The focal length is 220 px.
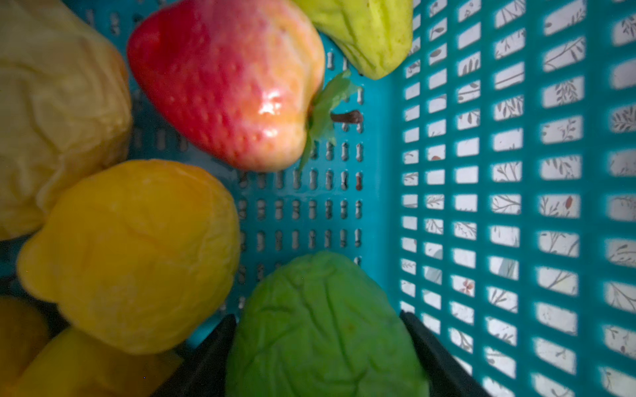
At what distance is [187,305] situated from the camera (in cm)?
6.2

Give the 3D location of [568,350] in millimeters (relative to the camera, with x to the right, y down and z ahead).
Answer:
(73, 41, 65)

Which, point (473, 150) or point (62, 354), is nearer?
point (62, 354)

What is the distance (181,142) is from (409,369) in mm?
122

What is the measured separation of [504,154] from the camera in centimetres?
7.9

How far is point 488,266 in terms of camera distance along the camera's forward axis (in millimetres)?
83

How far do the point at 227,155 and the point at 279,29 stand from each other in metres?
0.041

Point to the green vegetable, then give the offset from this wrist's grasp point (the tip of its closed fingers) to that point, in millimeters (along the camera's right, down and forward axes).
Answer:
(323,327), offset (2, -17, -31)

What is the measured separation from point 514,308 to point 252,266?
0.108 meters

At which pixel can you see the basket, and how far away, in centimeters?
(385, 192), 12.8 centimeters

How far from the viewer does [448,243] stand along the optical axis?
9.7 centimetres

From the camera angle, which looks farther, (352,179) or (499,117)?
(352,179)

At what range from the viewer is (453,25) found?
9.6 cm

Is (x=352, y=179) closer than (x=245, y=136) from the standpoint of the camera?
No

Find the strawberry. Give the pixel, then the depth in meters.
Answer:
[224,86], 0.067 meters

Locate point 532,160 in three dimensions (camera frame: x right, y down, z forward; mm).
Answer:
(69, -12, 72)

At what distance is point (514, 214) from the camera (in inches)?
3.00

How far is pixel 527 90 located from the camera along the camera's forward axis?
74 millimetres

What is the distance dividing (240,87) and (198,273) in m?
0.052

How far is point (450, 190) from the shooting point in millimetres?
96
